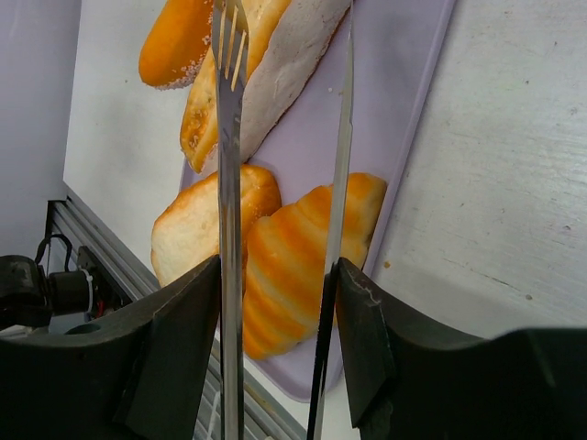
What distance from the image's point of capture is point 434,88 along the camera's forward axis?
19.3cm

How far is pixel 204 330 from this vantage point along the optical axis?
12.1 centimetres

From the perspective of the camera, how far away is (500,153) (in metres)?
0.17

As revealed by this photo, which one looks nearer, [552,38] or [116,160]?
[552,38]

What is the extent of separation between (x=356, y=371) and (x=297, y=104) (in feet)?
0.67

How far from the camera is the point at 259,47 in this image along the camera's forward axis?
0.22 meters

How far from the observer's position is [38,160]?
69.1 centimetres

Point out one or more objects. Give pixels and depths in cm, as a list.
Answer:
- croissant (293, 275): 20.0 cm
- rounded bun (206, 229): 25.0 cm

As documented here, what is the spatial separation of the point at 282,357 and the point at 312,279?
3.99 inches

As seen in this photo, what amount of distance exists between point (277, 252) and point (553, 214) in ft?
0.44

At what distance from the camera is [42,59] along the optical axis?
25.20 inches

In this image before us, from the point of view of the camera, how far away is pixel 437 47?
188 millimetres

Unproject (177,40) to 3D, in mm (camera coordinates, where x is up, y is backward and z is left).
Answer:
(139, -268, 88)

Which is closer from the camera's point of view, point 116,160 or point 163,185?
point 163,185

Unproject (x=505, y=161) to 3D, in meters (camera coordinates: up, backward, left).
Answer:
(0.030, -0.170, -0.101)

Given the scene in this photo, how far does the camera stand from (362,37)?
22.1cm

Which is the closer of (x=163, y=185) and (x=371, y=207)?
(x=371, y=207)
